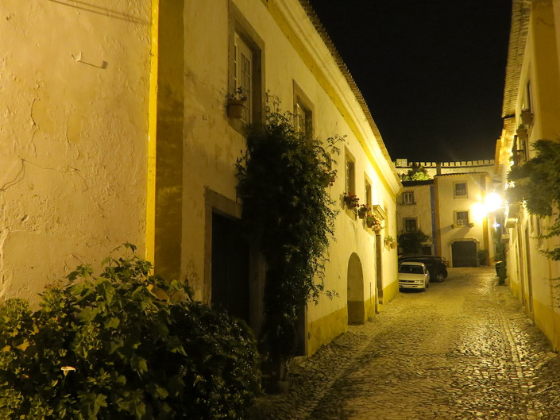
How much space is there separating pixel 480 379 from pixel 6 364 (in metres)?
6.27

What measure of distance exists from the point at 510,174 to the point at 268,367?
168 inches

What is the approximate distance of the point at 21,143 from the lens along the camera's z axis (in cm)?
458

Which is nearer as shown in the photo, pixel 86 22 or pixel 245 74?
pixel 86 22

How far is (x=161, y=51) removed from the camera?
18.8 feet

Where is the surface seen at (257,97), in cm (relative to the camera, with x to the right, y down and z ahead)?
(-33, -167, 837)

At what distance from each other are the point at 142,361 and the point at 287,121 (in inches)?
204

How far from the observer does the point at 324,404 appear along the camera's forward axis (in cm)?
690

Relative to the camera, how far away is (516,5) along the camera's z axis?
1005cm

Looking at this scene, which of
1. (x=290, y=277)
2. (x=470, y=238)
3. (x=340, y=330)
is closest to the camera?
(x=290, y=277)

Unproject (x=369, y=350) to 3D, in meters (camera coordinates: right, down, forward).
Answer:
(1.72, 2.68, 10.63)

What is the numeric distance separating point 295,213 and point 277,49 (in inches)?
123

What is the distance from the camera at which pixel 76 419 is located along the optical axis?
392 cm

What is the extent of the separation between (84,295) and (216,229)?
2.93 meters

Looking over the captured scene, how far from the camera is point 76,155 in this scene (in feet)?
16.3

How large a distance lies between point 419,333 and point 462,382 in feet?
15.9

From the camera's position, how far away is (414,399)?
22.3 ft

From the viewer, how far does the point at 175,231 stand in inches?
223

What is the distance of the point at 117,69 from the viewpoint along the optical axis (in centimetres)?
539

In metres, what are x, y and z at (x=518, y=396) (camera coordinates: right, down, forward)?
(2.94, 2.30, 6.84)

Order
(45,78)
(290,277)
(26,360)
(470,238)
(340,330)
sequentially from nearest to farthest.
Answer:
(26,360), (45,78), (290,277), (340,330), (470,238)

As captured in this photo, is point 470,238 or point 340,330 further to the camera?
point 470,238

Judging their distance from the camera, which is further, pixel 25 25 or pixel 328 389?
pixel 328 389
